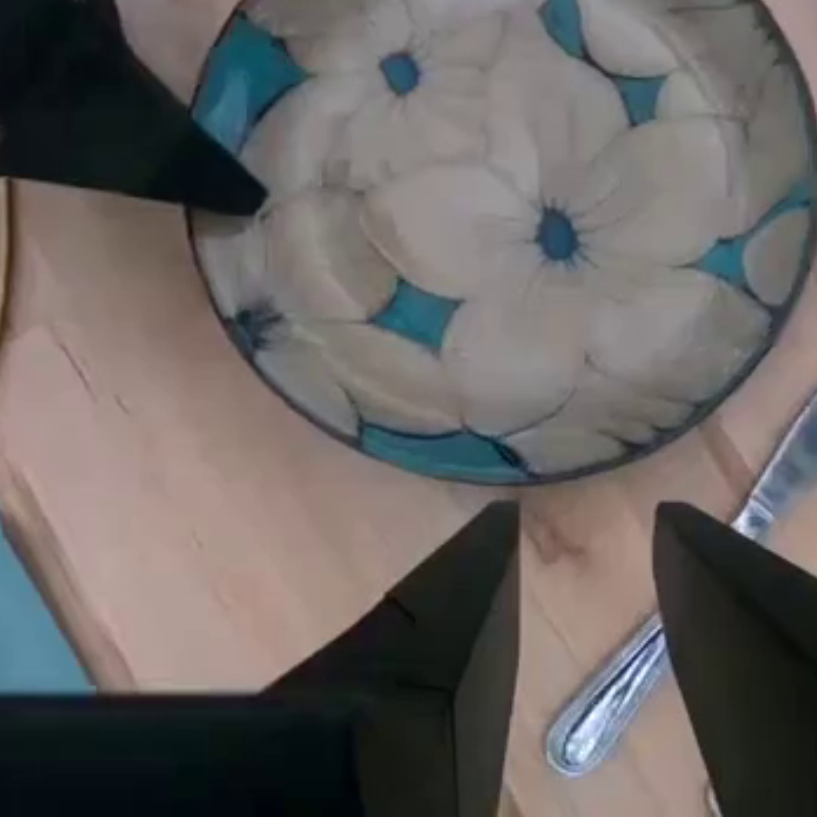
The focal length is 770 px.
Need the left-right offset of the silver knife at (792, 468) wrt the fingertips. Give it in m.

right by 0.087 m

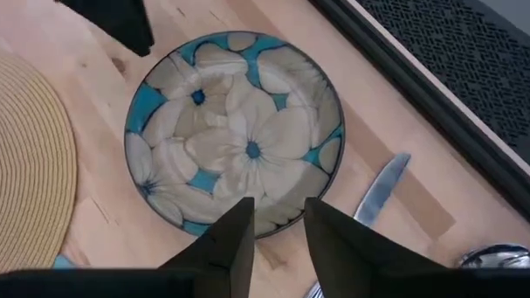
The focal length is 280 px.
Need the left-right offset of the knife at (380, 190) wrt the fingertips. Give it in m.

right by 0.115 m

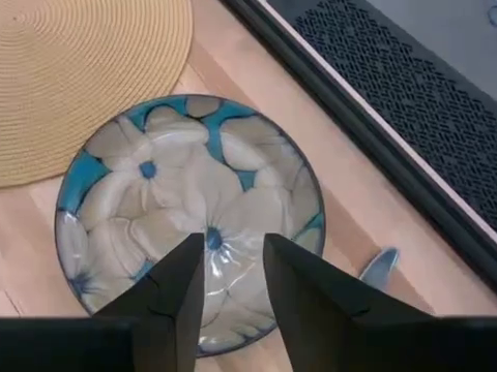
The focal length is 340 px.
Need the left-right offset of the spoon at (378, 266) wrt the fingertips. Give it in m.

right by 0.138 m

